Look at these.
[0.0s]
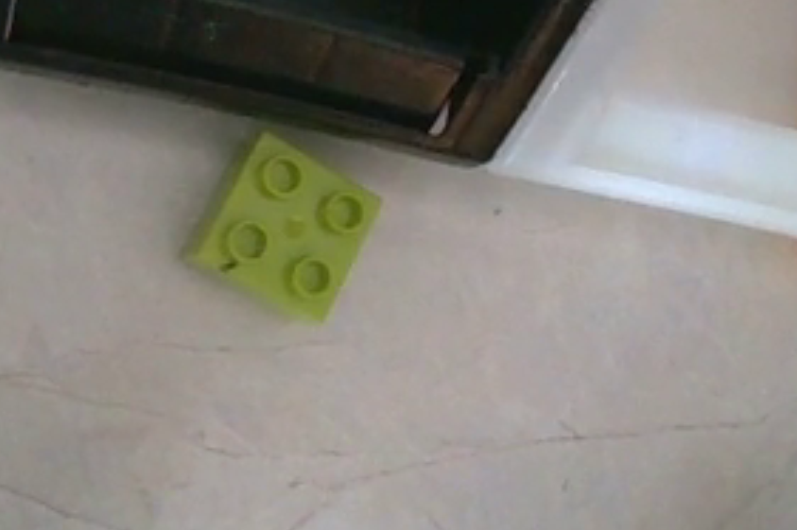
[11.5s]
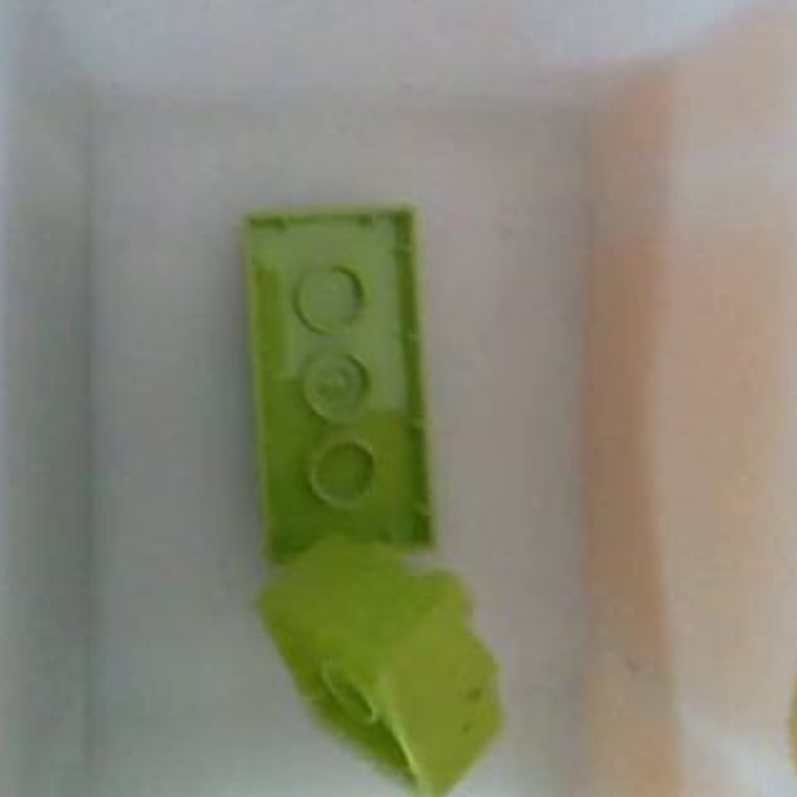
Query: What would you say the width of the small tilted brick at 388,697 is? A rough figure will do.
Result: I'd say 46 mm.
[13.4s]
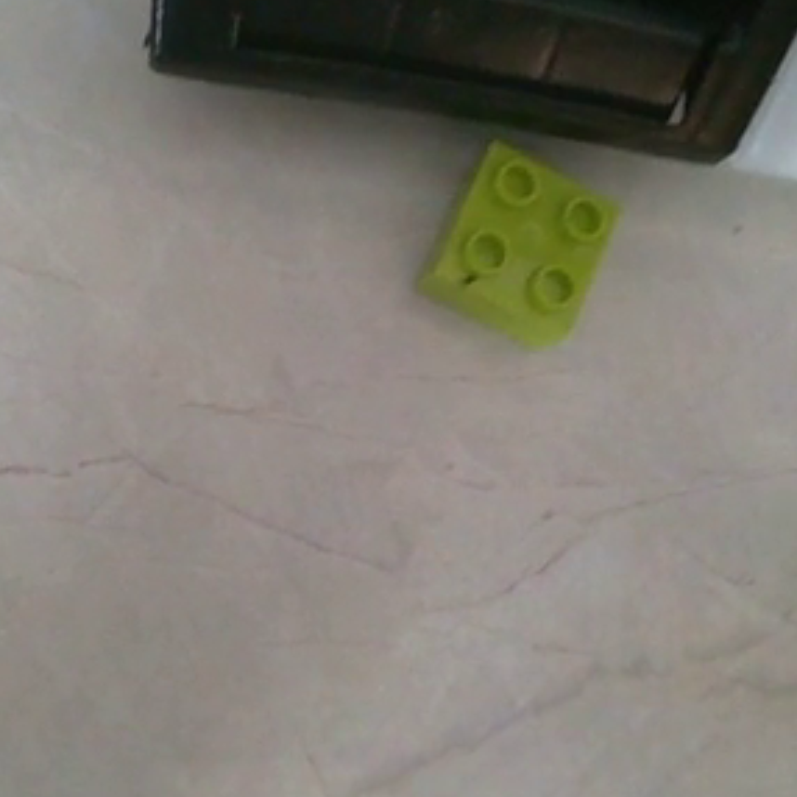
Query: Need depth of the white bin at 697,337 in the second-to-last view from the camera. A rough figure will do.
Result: Roughly 158 mm from the viewpoint.
